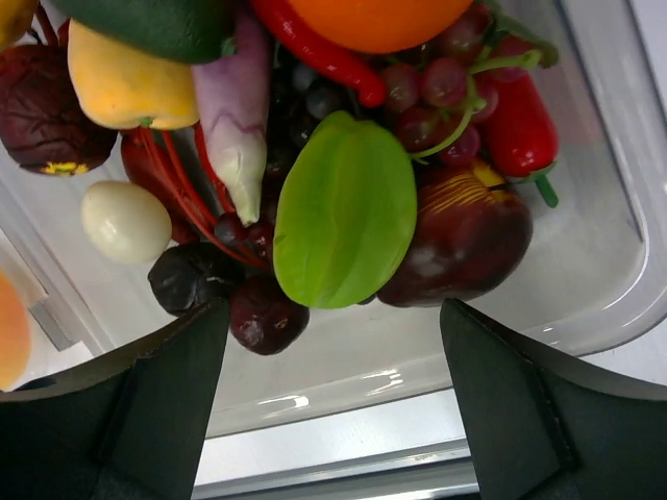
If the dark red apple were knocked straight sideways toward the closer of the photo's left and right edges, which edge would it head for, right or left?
right

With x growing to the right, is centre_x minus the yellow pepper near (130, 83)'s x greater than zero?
yes

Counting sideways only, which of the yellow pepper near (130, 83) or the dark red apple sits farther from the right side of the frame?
the yellow pepper

